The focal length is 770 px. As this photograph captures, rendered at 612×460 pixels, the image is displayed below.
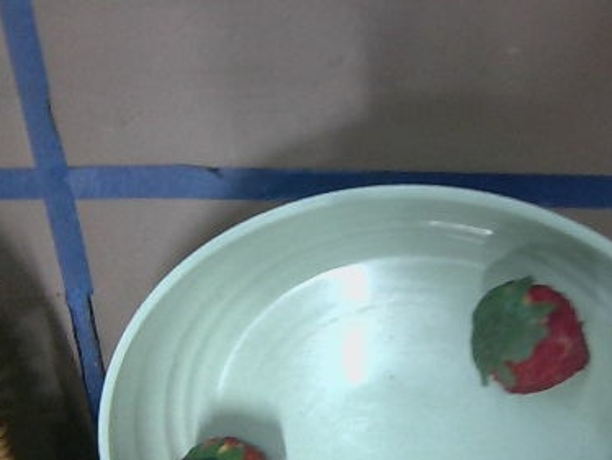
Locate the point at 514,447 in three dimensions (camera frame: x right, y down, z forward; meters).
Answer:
(0.066, 0.069, 0.234)

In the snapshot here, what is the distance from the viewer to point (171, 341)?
0.229m

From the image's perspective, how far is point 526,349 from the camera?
0.645ft

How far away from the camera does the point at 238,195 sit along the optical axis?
0.227 m

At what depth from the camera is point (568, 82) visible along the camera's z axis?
19.5 centimetres

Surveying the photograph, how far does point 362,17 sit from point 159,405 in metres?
0.131

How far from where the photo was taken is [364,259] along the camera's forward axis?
215 mm

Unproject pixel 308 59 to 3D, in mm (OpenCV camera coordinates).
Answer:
(1, -45, 207)

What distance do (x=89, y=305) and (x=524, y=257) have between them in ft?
0.454

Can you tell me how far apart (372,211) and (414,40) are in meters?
0.045

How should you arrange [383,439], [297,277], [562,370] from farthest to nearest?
[383,439], [297,277], [562,370]

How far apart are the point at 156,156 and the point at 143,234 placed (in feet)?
0.085

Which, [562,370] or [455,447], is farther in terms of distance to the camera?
[455,447]

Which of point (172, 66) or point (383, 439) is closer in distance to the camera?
point (172, 66)

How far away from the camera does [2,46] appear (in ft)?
0.739

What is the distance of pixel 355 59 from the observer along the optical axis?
204mm

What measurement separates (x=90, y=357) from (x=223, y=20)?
0.121 m

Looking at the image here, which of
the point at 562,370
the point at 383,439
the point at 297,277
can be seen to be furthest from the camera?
the point at 383,439

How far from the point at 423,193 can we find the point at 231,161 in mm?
62

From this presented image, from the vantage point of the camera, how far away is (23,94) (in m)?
0.230

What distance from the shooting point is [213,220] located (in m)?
0.232

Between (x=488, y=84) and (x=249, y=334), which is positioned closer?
(x=488, y=84)

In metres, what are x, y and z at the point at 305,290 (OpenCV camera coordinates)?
(0.000, 0.018, 0.223)
